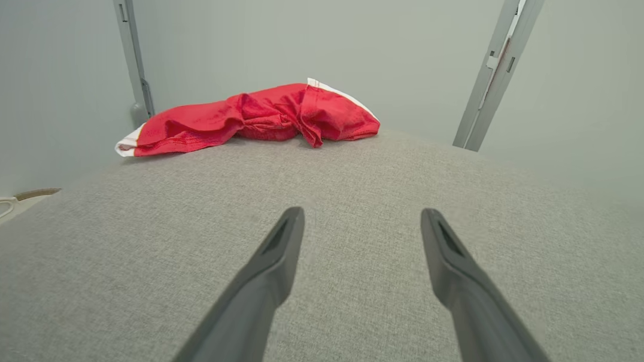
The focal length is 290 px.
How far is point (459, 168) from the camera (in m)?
0.411
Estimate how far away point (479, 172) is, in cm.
41.2
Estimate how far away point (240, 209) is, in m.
0.274
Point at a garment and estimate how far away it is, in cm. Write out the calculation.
Pixel: (307, 108)
Edges: (118, 153), (360, 103)
Apparent span = √((360 − 118)² + (153 − 103)²) = 247 px
Physical span ≈ 31.3 cm
Distance = focal length × physical span / apparent span = 290 × 31.3 / 247 = 36.7 cm
